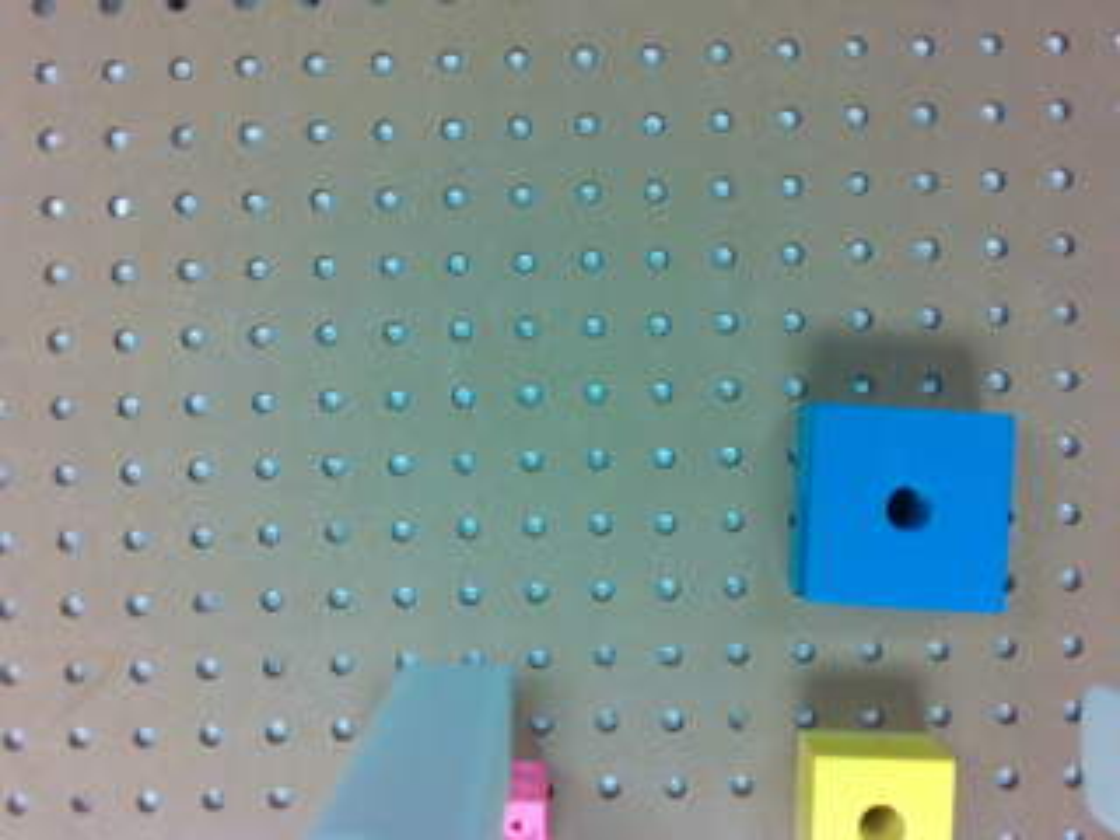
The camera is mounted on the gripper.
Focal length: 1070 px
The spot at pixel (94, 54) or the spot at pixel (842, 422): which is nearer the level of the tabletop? spot at pixel (94, 54)
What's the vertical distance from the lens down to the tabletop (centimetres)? 40.6
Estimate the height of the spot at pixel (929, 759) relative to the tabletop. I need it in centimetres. 2.2
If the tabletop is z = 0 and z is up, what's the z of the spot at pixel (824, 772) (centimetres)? 2.3
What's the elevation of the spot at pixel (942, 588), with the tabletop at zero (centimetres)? 2.7
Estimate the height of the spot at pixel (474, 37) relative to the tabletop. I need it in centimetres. 0.0
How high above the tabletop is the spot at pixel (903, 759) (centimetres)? 2.3
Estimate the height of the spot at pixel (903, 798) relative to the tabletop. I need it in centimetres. 2.4
